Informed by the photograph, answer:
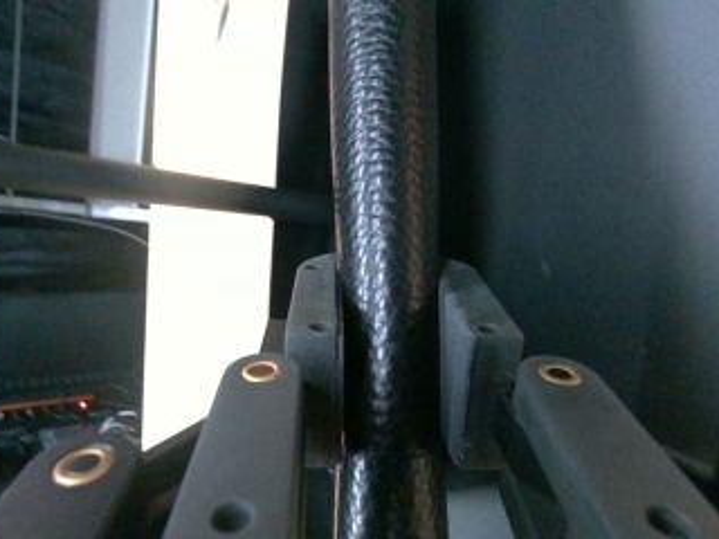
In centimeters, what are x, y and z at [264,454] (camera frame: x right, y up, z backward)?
(-1.1, -2.2, -5.6)

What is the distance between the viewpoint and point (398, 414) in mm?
89

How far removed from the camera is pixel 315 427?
8.2 centimetres

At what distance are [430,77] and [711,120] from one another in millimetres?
64

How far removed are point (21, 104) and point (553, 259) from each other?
1.668 meters

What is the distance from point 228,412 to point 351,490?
3.7cm

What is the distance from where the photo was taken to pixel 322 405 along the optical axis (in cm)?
8.1

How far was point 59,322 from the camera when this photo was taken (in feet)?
4.500

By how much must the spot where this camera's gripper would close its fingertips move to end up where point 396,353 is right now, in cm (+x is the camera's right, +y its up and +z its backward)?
(0.3, -0.8, 2.3)

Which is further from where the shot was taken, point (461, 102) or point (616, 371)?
point (461, 102)

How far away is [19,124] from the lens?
1366mm

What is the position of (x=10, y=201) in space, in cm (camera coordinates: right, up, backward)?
(-89.5, 17.6, -119.6)

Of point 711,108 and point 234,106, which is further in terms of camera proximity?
point 234,106

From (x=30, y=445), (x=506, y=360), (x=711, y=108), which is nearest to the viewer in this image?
(x=506, y=360)

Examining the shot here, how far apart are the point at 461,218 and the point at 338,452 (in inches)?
3.91

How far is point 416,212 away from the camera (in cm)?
9.5

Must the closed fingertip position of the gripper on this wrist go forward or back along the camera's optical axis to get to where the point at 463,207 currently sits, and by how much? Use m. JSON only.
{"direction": "forward", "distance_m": 0.048}

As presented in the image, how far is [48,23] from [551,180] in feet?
5.521

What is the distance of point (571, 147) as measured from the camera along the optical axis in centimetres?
13.7

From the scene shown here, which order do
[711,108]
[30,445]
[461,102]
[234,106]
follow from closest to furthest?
[711,108], [461,102], [234,106], [30,445]

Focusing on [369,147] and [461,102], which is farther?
[461,102]

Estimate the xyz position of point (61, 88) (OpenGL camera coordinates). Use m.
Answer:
(-0.893, 0.543, -1.409)

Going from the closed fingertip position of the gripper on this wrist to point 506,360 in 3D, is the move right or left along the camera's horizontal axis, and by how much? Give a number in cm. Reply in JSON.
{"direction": "right", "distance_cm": 1.9}

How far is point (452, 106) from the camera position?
0.164m

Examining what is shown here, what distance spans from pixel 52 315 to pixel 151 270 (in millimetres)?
1244

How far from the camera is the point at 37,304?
1.313m

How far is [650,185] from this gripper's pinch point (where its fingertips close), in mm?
71
